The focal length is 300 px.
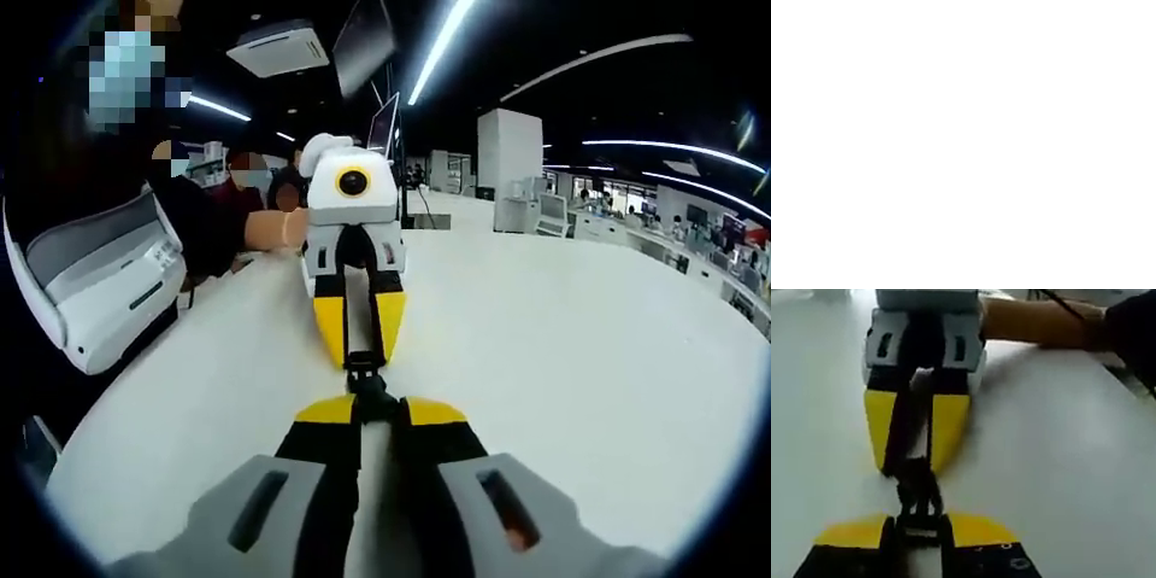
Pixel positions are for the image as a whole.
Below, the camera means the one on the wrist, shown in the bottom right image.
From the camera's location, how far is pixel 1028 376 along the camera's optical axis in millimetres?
299

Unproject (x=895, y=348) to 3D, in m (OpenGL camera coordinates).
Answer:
(-0.045, 0.057, -0.190)

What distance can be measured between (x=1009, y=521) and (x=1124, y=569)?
64 millimetres

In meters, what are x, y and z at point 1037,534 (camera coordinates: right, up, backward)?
(0.037, -0.049, -0.135)

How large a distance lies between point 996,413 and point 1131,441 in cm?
11.2

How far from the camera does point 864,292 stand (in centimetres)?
84.6

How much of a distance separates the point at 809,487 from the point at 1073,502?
0.467ft

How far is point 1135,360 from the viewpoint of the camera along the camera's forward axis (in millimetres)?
341

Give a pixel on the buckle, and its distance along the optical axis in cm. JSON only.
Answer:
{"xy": [919, 507], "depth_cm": 13.6}

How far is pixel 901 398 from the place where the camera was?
17.7cm

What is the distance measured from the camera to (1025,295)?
215.4 cm

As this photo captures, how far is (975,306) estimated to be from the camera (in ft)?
0.700

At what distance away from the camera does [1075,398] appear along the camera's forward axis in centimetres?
26.3

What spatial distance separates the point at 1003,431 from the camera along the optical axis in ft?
0.684

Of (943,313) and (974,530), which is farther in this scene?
(943,313)

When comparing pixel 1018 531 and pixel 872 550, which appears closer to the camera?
pixel 872 550

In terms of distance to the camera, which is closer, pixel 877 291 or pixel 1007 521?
pixel 1007 521

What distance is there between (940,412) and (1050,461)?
77mm
